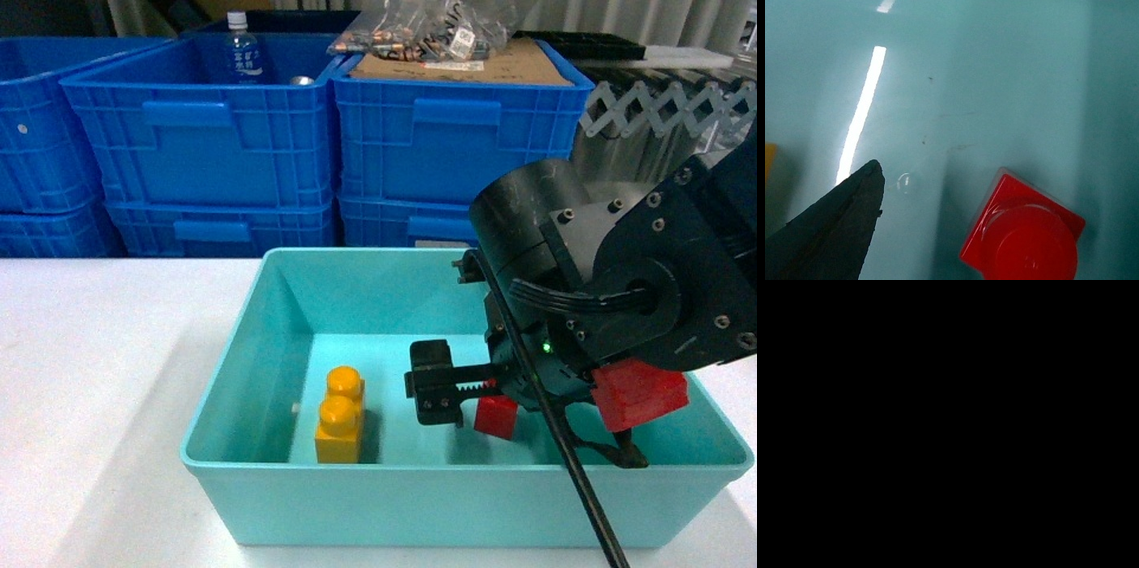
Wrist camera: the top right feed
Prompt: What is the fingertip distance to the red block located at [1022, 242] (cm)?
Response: Approx. 2.1 centimeters

